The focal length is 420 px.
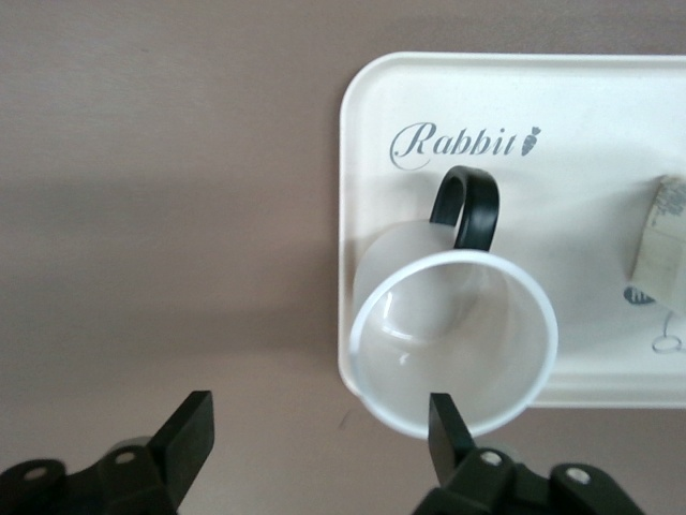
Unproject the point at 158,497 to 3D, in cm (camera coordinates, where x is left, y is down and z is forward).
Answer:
(3.9, 4.9, 8.6)

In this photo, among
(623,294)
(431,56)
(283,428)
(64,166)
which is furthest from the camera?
(283,428)

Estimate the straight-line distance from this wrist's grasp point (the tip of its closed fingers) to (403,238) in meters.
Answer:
0.106

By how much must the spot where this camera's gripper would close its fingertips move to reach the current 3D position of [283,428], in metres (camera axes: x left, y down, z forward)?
(0.036, 0.062, 0.144)

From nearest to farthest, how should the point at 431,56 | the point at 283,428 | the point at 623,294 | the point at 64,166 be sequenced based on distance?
the point at 431,56 < the point at 64,166 < the point at 623,294 < the point at 283,428

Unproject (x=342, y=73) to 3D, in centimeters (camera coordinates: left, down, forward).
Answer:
(0.2, -10.6, 23.4)

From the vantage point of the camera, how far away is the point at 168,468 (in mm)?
116

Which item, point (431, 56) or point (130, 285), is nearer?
point (431, 56)

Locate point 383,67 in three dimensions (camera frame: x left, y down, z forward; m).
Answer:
(-0.020, -0.106, 0.226)

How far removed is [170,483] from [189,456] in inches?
0.56

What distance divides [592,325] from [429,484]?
0.563 ft

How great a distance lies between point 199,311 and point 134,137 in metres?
0.115

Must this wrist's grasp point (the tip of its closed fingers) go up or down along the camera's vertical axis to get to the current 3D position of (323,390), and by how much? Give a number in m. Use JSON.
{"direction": "down", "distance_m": 0.029}

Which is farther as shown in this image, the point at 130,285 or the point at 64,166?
the point at 130,285

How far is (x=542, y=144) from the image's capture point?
0.241 metres

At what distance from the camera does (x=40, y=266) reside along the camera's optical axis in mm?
269

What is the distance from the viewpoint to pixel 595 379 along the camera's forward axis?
29.1 centimetres

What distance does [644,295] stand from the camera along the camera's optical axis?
0.892 feet

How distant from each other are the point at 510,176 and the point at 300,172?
0.126 metres

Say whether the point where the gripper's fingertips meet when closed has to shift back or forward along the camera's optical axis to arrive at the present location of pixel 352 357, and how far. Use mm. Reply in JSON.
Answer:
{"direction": "forward", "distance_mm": 28}

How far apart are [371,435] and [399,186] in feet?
0.608

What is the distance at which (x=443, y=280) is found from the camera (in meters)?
0.265

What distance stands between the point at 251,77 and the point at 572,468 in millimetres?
232

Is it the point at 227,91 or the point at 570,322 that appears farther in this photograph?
the point at 570,322

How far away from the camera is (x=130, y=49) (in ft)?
0.755

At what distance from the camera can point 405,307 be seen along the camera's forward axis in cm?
27.1

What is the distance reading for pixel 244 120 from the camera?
242 millimetres
